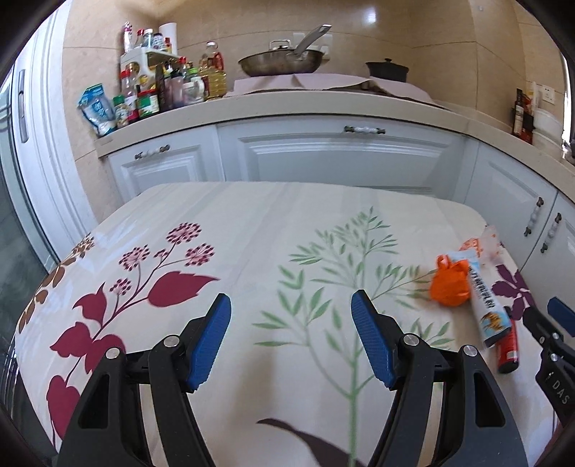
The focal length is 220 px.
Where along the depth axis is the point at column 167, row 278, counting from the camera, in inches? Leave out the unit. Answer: 8.8
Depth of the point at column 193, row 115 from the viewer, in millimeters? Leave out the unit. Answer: 455
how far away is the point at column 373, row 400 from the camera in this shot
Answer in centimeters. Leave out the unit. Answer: 11.9
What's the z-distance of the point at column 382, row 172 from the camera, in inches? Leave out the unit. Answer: 23.7
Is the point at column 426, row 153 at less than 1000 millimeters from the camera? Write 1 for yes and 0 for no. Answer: 1
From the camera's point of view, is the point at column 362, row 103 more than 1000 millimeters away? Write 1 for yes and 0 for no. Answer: 0
